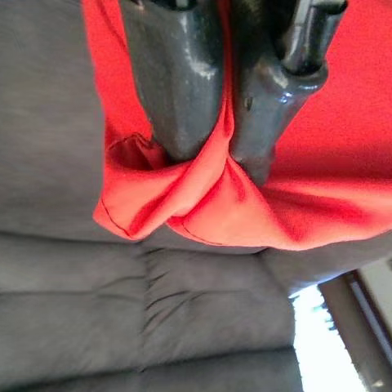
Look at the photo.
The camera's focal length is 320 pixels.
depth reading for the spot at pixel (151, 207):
8.5 centimeters
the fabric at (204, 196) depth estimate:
8.4 centimeters
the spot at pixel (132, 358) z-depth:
85.3 centimeters
